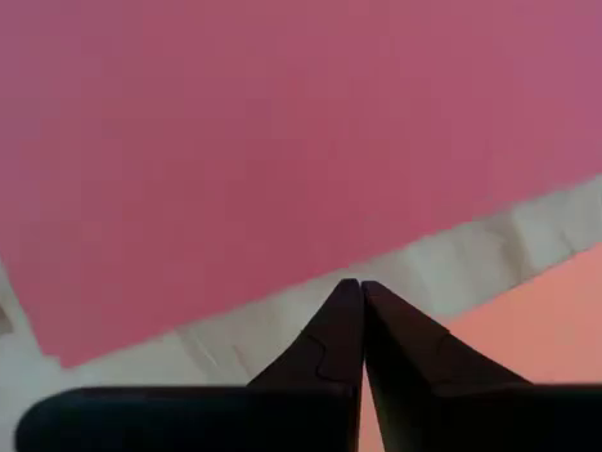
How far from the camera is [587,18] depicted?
0.151 metres

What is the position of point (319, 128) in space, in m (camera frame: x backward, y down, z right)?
(-0.144, -0.034, 0.007)

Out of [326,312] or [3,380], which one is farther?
[3,380]

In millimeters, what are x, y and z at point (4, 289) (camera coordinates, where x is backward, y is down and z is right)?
(-139, 20, -95)

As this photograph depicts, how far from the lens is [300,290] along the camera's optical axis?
0.488 feet

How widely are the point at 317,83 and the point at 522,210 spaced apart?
0.299 feet

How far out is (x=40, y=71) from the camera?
134 mm

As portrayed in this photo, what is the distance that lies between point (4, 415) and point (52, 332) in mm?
31

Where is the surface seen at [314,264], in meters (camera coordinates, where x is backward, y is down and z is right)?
(-0.148, 0.014, 0.005)

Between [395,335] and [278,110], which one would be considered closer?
[395,335]

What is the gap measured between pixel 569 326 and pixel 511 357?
0.028 meters

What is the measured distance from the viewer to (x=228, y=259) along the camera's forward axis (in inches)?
5.70

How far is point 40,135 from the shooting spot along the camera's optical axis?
13.5 centimetres

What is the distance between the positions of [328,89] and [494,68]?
0.063 m

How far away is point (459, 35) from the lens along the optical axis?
0.147 m

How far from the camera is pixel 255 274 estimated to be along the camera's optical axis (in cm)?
14.6

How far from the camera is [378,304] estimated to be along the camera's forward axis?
8.5 centimetres

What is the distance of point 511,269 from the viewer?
0.156 metres

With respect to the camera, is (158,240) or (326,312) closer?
(326,312)

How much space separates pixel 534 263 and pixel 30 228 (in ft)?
0.587

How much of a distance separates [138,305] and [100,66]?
7.8cm
